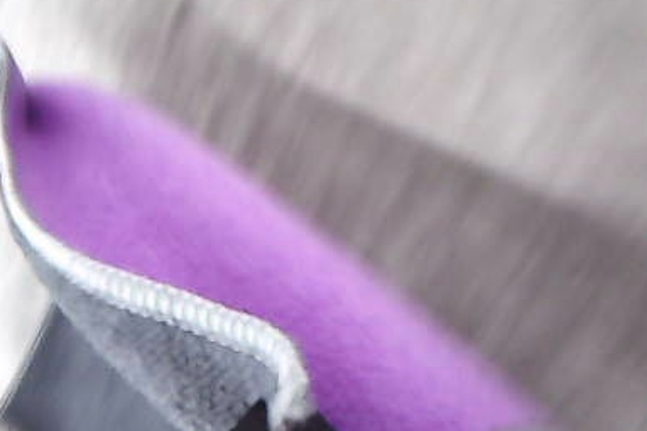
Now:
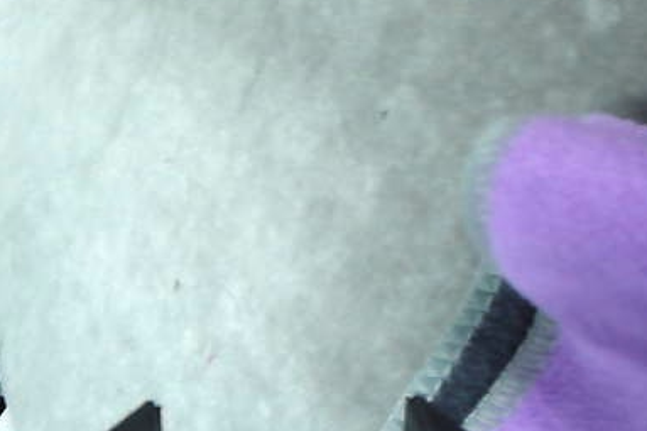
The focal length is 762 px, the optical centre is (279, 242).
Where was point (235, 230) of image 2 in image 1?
out of view
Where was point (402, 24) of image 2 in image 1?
hidden
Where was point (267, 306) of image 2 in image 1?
out of view
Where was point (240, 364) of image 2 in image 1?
out of view
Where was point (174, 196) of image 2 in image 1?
out of view
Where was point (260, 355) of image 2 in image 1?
out of view
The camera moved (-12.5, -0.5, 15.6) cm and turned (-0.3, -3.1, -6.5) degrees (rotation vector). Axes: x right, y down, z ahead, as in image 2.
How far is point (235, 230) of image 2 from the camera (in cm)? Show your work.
Match in image 1: out of view, so can't triangulate
Estimated depth ≈ 27.3 cm
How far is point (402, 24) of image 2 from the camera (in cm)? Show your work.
Match in image 1: hidden, so can't triangulate
Estimated depth ≈ 22.1 cm
